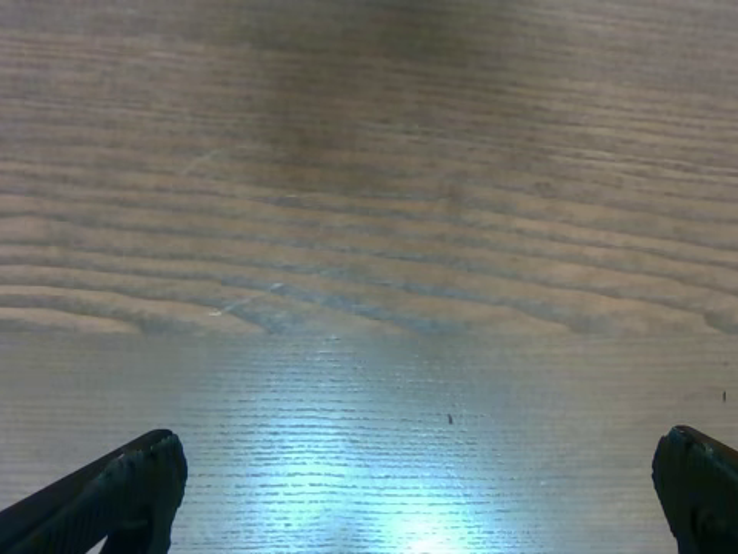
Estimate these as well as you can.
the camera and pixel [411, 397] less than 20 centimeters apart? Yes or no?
no
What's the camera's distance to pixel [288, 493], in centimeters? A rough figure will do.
26
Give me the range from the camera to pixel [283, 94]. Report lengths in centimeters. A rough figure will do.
25
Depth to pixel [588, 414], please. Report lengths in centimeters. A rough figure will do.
26
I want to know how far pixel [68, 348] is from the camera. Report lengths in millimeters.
257
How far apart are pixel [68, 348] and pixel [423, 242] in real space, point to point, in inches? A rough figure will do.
7
